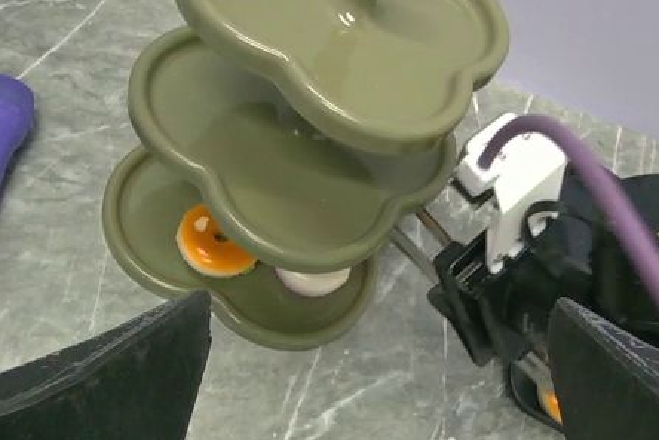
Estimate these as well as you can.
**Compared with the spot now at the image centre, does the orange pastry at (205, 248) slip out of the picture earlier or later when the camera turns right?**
earlier

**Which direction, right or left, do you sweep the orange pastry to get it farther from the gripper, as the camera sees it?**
left

